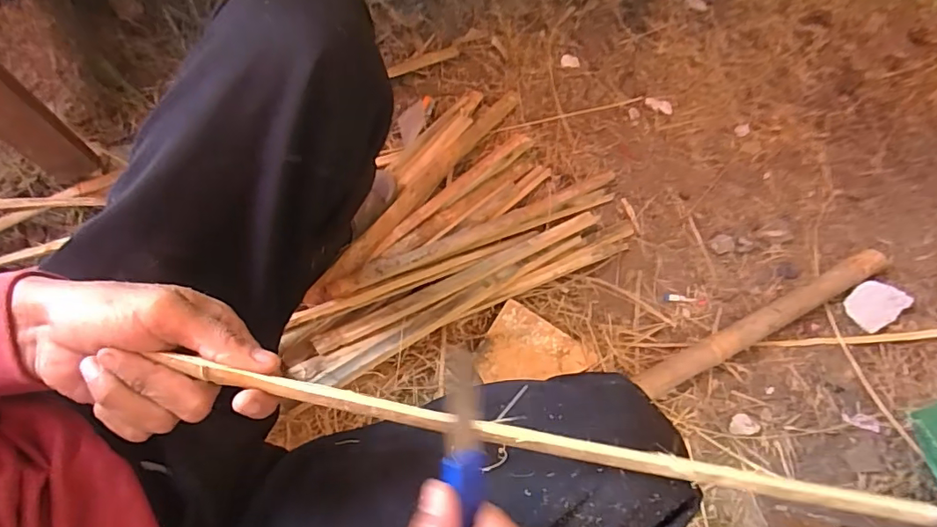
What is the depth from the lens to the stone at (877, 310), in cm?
78.2
